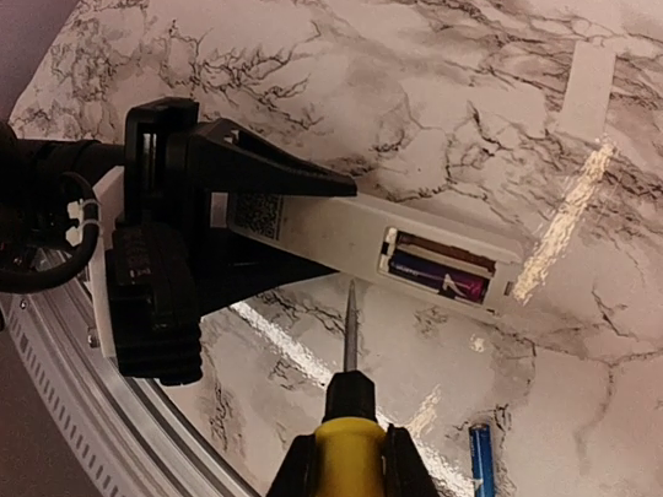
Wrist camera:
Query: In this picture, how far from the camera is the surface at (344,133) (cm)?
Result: The depth is 24 cm.
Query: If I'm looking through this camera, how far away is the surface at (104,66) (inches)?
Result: Close to 14 in.
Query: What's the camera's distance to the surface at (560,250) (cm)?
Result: 18 cm or so.
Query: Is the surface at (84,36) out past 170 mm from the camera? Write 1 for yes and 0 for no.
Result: 1
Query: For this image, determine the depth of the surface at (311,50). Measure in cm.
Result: I'd say 26 cm.
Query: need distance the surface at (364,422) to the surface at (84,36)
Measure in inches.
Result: 20 in or so.
